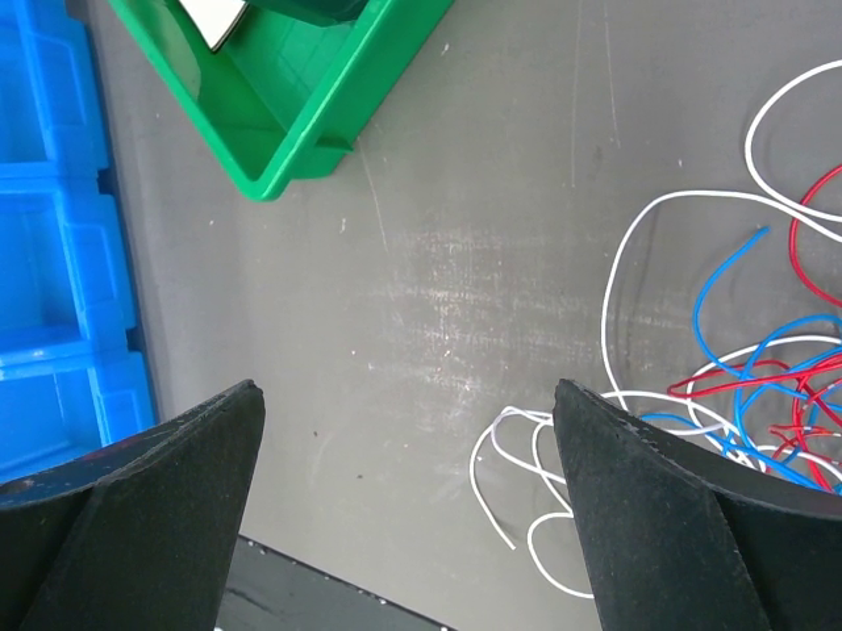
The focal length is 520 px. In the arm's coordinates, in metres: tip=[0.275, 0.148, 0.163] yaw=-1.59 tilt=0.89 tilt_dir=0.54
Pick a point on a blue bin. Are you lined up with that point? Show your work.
Blue bin: at (50, 115)
Where the gripper would land if lowered vertically: (566, 321)
Offset right in the picture ≈ -0.417 m
Offset up in the picture ≈ 0.144 m
Picture right, in the arm's axes = (cos(yaw), sin(yaw)) = (cos(-1.59), sin(-1.59)) = (-0.019, -1.000)
Picture up, in the arm's axes = (-sin(yaw), cos(yaw)) = (1.000, -0.019)
Move = offset right * picture right + offset up * picture up = -0.417 * (-0.019, -1.000) + 0.144 * (1.000, -0.019) = (0.152, 0.414) m
New position = tip + move = (0.275, 0.148) + (0.152, 0.414) = (0.427, 0.562) m
Length of the move = sqrt(0.152^2 + 0.414^2) = 0.441 m
Lined up (within 0.02 m)? 0.441 >= 0.02, so no
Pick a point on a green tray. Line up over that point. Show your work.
Green tray: at (282, 101)
Where the gripper would land if lowered vertically: (566, 321)
Offset right in the picture ≈ -0.198 m
Offset up in the picture ≈ 0.135 m
Picture right, in the arm's axes = (cos(yaw), sin(yaw)) = (cos(-1.59), sin(-1.59)) = (-0.019, -1.000)
Picture up, in the arm's axes = (-sin(yaw), cos(yaw)) = (1.000, -0.019)
Move = offset right * picture right + offset up * picture up = -0.198 * (-0.019, -1.000) + 0.135 * (1.000, -0.019) = (0.139, 0.195) m
New position = tip + move = (0.275, 0.148) + (0.139, 0.195) = (0.414, 0.343) m
Length of the move = sqrt(0.139^2 + 0.195^2) = 0.239 m
Lined up before moving (within 0.02 m)? 0.239 >= 0.02, so no
